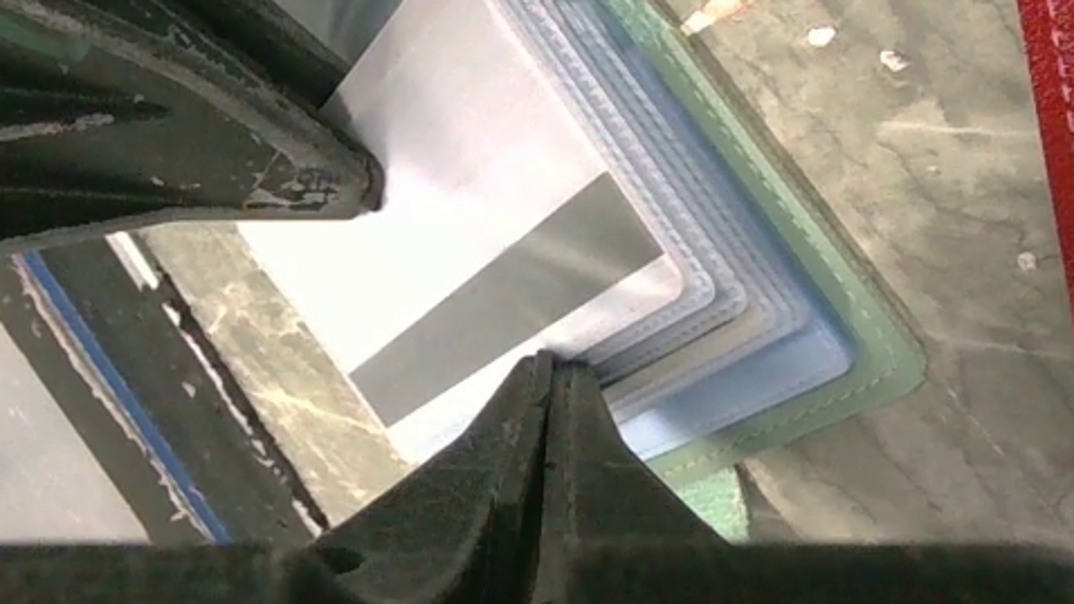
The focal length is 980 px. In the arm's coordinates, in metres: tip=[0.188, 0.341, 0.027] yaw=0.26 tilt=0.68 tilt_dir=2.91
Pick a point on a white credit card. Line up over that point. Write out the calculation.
White credit card: at (511, 263)
Going straight down, the gripper lands at: (618, 320)
Error right in the picture ≈ -0.009 m
Error up in the picture ≈ 0.015 m
Picture right, in the arm's axes = (cos(yaw), sin(yaw)) = (cos(0.26), sin(0.26)) = (0.966, 0.257)
Picture up, in the arm's axes = (-sin(yaw), cos(yaw)) = (-0.257, 0.966)
Move = error right * picture right + error up * picture up = -0.009 * (0.966, 0.257) + 0.015 * (-0.257, 0.966) = (-0.013, 0.012) m
New position = tip + move = (0.188, 0.341) + (-0.013, 0.012) = (0.175, 0.353) m
Length of the move = sqrt((-0.013)^2 + 0.012^2) = 0.018 m
Lined up before moving (within 0.02 m)? 0.018 < 0.02, so yes
